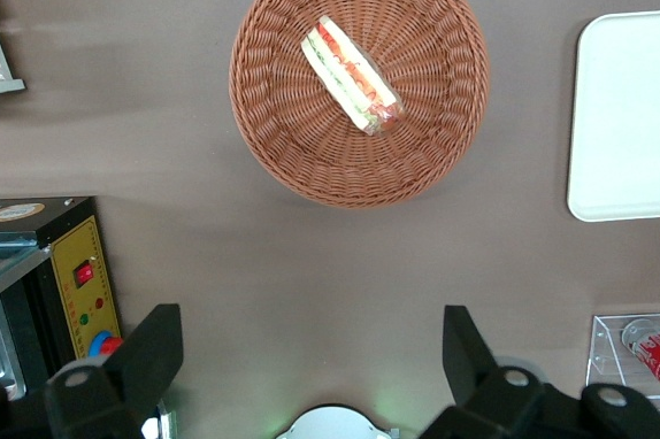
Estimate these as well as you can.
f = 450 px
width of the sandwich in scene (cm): 5.2
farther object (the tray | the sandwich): tray
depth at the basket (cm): 53.9
